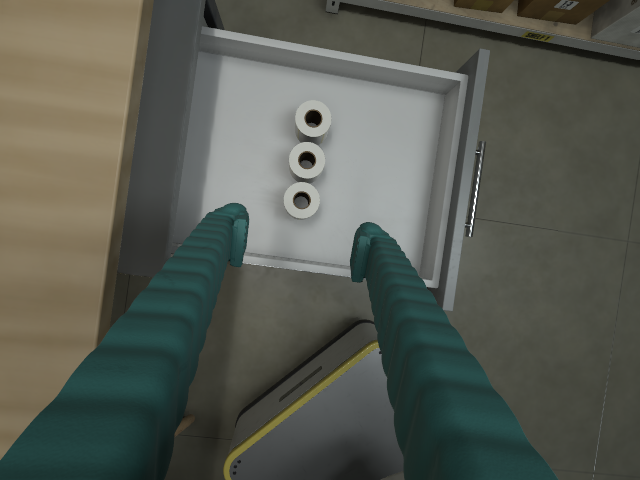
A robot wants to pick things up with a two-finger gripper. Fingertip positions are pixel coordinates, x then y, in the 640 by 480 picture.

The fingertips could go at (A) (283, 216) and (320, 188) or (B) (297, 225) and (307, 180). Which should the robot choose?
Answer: A

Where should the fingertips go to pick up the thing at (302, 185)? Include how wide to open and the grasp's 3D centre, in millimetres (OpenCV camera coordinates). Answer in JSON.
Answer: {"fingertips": [[278, 195], [323, 208]], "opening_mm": 78, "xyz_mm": [-31, -63, 588]}

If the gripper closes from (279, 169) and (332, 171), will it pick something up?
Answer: Yes

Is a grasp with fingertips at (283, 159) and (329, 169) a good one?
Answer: Yes

